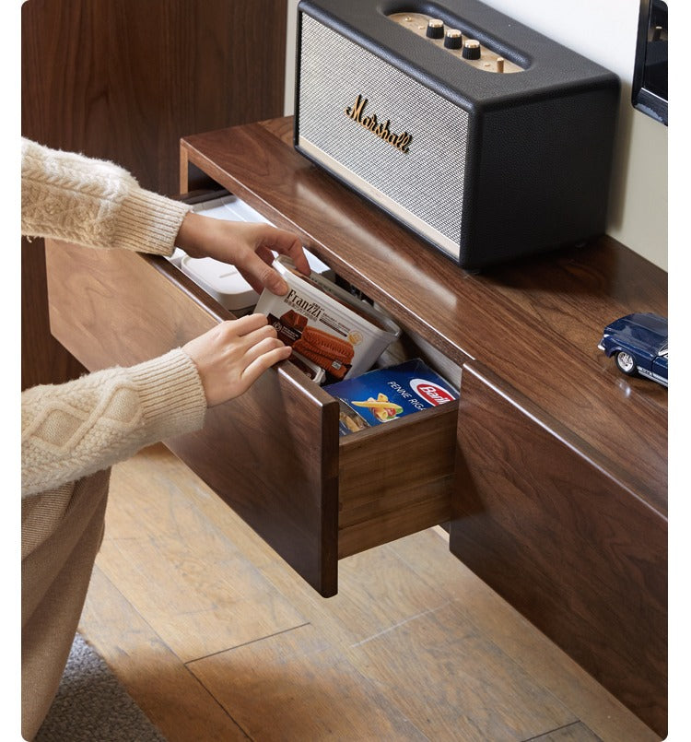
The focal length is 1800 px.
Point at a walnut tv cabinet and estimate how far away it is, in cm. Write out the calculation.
Position in the image: (451, 463)
Endpoints: (51, 241), (663, 555)
Size in the image = sqrt((663 - 51)^2 + (555 - 241)^2) = 688 px
Physical size: about 80.4 cm
Depth = focal length * physical size / size in the image = 1800 * 80.4 / 688 = 210.3 cm
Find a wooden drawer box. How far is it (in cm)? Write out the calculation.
Position in the image: (262, 423)
Endpoints: (46, 260), (414, 531)
Size in the image = sqrt((414 - 46)^2 + (531 - 260)^2) = 457 px
Physical size: about 54.3 cm
Depth = focal length * physical size / size in the image = 1800 * 54.3 / 457 = 213.9 cm
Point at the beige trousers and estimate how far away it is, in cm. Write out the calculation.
Position in the image: (54, 583)
Endpoints: (27, 738), (73, 482)
Size in the image = sqrt((73 - 27)^2 + (738 - 482)^2) = 260 px
Physical size: about 32.9 cm
Depth = focal length * physical size / size in the image = 1800 * 32.9 / 260 = 227.8 cm
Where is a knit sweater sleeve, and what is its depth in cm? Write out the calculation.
Position in the image: (106, 418)
Endpoints: (21, 453), (200, 380)
Size in the image = sqrt((200 - 21)^2 + (453 - 380)^2) = 193 px
Physical size: about 22.3 cm
Depth = focal length * physical size / size in the image = 1800 * 22.3 / 193 = 208.0 cm
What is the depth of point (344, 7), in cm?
234.6
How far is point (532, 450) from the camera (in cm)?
199.3
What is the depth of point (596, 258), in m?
2.298
